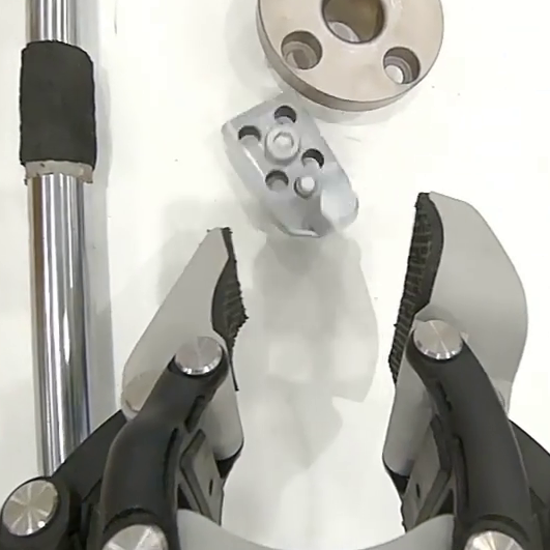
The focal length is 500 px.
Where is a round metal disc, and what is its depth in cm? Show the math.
Pixel: (350, 19)
Opposite edges: (257, 16), (441, 16)
Size in the image = 441 - 257 = 184 px
Real size ≈ 5.7 cm
Depth = focal length * real size / size in the image = 500 * 5.7 / 184 = 15.5 cm
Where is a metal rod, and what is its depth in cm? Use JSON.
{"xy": [54, 273], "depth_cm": 13.3}
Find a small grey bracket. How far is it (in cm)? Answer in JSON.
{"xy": [288, 170], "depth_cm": 15.3}
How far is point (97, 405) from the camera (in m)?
0.14
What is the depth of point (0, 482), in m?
0.14
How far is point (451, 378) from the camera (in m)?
0.08
